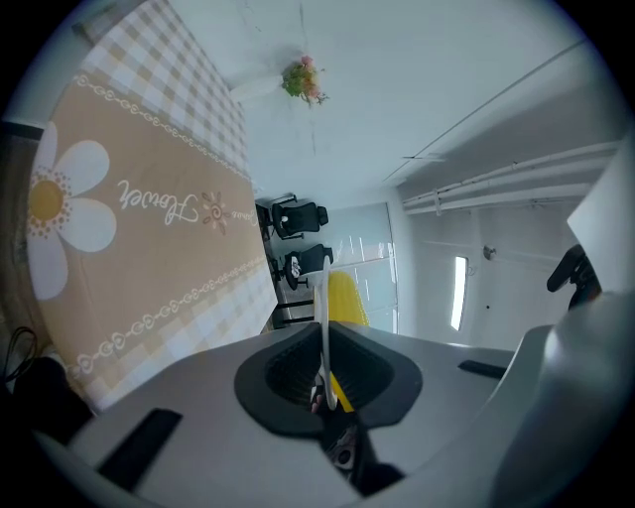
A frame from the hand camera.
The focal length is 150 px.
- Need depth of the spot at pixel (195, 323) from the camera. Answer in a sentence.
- The spot at pixel (195, 323) is at a depth of 7.9 in.
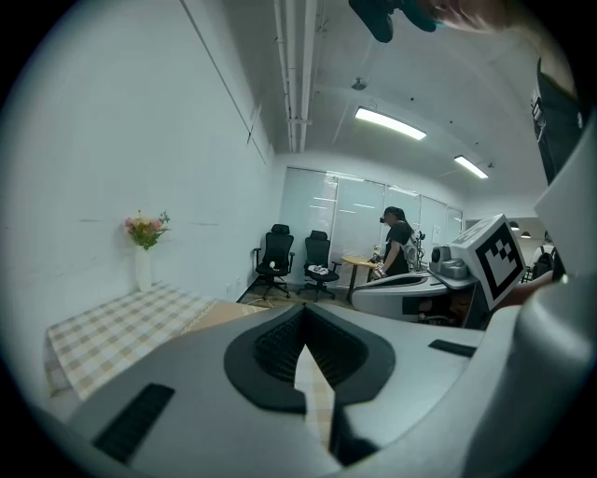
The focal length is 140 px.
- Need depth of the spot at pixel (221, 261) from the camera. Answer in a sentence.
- The spot at pixel (221, 261) is at a depth of 47.9 in.
